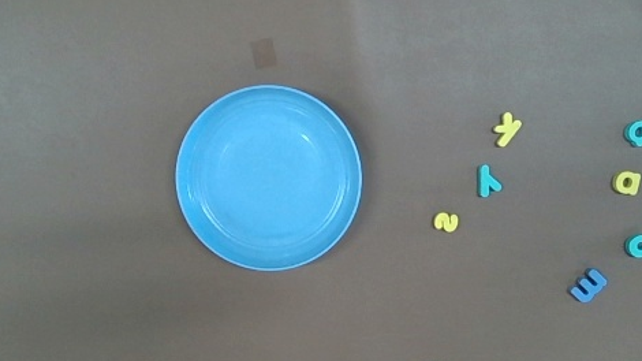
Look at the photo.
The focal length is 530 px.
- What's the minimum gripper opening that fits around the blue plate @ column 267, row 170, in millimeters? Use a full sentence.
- To fit around the blue plate @ column 267, row 170, the fingers should spread 196 mm.
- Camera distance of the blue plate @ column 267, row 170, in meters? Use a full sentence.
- From the lens, the blue plate @ column 267, row 170 is about 0.578 m away.
